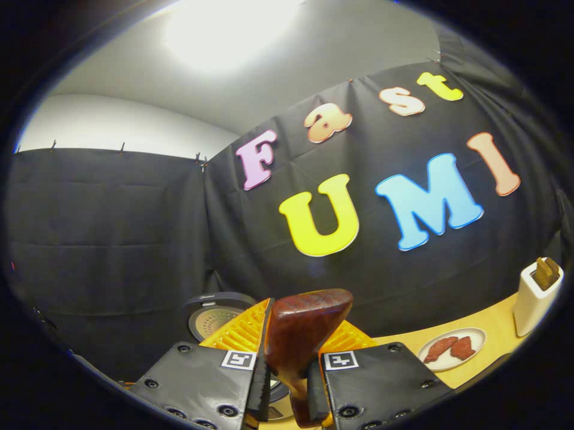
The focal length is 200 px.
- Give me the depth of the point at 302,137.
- I'd estimate 88.9 centimetres.
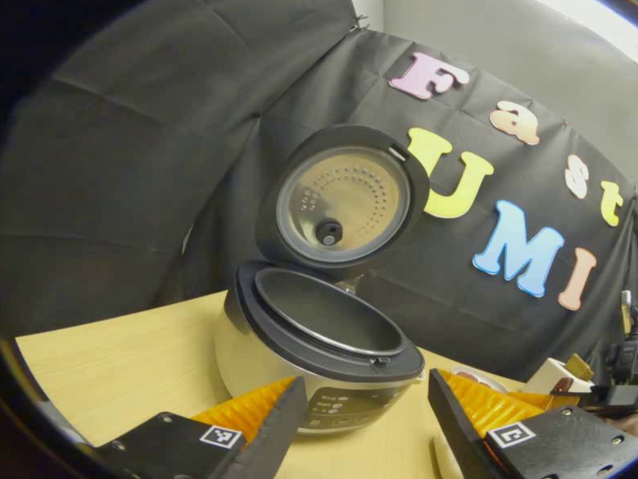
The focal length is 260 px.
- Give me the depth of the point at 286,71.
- I'd estimate 81.1 centimetres.
